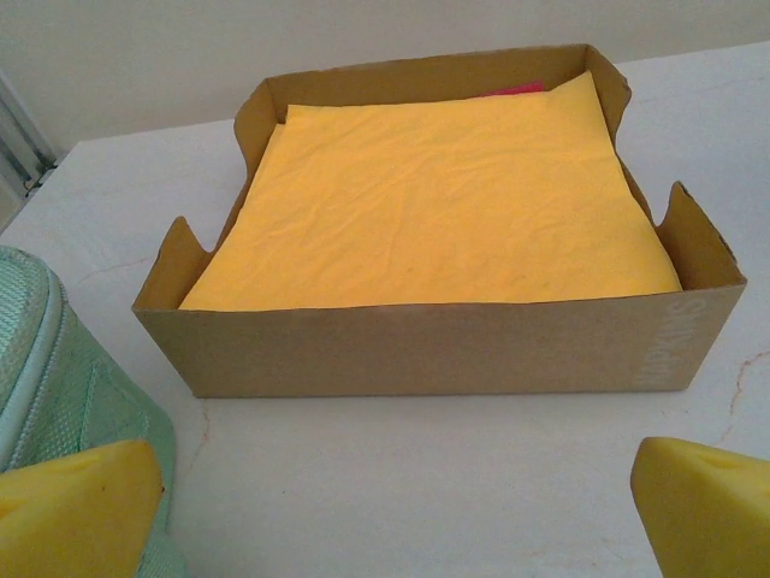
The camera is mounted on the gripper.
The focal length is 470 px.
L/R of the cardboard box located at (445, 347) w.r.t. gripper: right
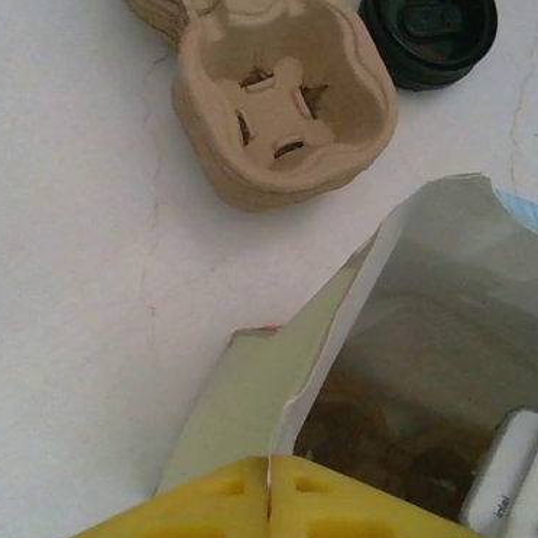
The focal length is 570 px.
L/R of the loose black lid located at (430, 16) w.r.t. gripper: right
